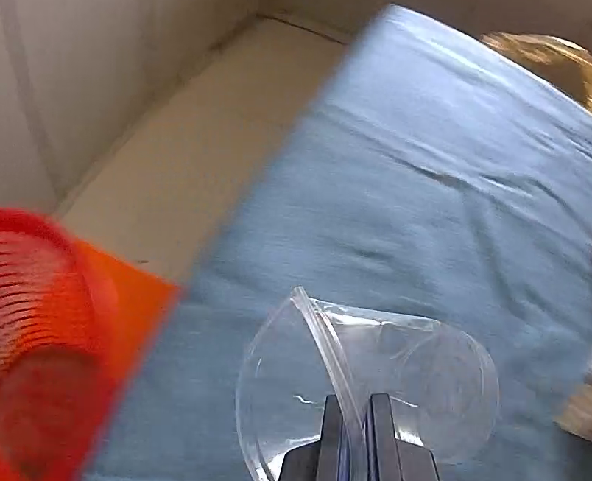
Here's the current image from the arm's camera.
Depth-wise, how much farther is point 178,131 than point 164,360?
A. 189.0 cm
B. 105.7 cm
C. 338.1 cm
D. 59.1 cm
B.
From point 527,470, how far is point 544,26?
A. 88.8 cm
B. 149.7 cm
B.
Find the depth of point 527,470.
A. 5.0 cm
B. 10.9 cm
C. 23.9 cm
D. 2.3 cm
C.
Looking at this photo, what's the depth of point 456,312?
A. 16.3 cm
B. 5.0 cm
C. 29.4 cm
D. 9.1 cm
C.
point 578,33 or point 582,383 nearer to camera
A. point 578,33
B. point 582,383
B.
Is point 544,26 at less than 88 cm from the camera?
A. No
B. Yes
A.
